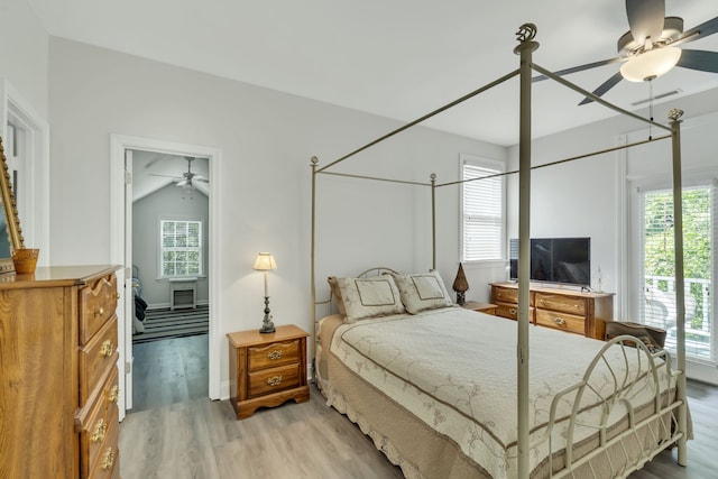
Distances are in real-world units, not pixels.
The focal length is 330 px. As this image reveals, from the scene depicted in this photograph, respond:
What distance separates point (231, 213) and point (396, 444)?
2250 mm

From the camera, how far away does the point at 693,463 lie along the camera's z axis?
6.88 feet

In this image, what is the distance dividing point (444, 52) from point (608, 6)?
101 cm

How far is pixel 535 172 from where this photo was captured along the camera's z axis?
471cm

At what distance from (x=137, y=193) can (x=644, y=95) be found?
7.39 m

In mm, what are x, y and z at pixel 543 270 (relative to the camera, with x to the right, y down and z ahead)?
(2341, 399, 4246)

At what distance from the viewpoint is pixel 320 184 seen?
3.48m

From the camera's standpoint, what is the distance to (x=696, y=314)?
131 inches

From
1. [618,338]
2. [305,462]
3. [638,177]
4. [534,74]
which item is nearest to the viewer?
[618,338]

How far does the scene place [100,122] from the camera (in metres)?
2.56

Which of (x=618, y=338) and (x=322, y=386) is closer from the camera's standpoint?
(x=618, y=338)

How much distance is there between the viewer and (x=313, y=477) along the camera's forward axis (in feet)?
6.58

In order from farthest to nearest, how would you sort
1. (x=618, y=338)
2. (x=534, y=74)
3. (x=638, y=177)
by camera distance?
(x=638, y=177) → (x=534, y=74) → (x=618, y=338)

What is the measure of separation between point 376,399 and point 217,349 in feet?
5.11

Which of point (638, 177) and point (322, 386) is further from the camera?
point (638, 177)

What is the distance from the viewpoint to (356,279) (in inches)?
127

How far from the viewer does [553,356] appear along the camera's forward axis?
2.06 metres

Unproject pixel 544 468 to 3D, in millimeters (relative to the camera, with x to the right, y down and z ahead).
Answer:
(794, 979, 1432)

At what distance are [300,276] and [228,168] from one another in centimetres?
122

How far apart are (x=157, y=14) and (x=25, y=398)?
2.28 meters

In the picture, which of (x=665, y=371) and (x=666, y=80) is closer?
(x=665, y=371)

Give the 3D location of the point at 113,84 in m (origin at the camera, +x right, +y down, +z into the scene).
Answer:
(-1.90, -1.20, 2.60)

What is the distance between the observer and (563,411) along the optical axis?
1.53 metres
